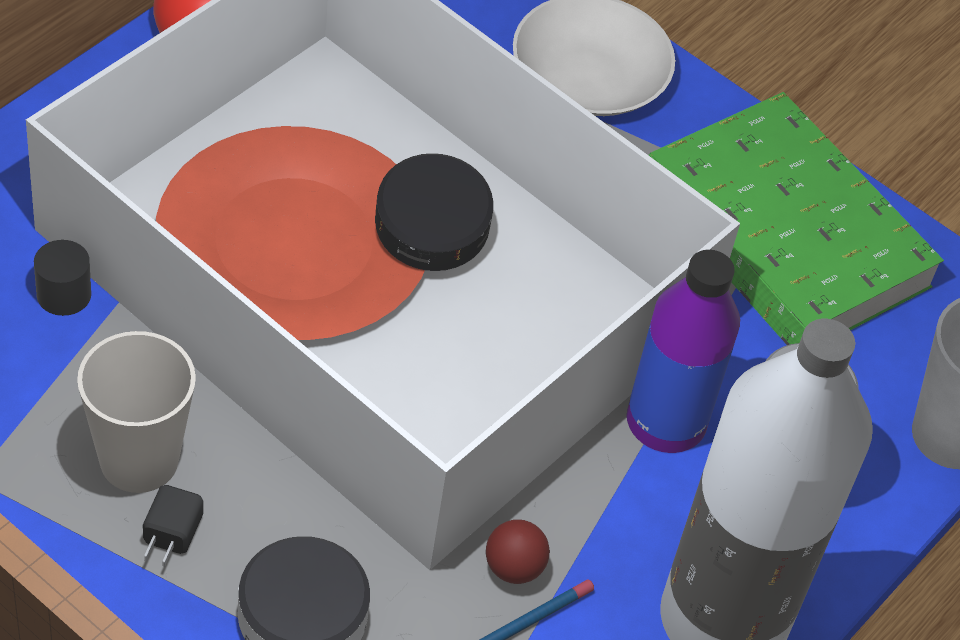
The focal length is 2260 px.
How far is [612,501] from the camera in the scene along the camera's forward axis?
1.563 metres

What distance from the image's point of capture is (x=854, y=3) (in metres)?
3.207

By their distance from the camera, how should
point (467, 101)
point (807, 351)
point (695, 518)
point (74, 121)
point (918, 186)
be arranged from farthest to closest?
point (918, 186), point (467, 101), point (74, 121), point (695, 518), point (807, 351)

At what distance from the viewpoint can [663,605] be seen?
150.4cm

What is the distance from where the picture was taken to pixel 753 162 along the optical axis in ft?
5.652

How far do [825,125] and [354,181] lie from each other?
1.479m

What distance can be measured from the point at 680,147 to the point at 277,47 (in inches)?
12.66

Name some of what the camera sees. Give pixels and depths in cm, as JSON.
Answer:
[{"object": "cup", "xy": [137, 393], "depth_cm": 152.8}, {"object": "bowl", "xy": [597, 53], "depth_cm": 181.6}]

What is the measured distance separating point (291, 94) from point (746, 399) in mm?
578

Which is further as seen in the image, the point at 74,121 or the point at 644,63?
the point at 644,63

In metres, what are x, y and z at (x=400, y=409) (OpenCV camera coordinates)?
(-0.056, 0.063, 1.587)

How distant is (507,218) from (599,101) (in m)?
0.146

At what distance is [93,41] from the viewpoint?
198.1 centimetres

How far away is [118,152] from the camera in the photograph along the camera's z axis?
5.473 feet

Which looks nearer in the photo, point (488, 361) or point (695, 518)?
point (695, 518)

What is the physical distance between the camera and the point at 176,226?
64.97 inches

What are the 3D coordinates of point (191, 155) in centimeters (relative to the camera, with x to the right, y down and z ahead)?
(-21.8, -12.5, 170.9)

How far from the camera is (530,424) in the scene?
148.8cm
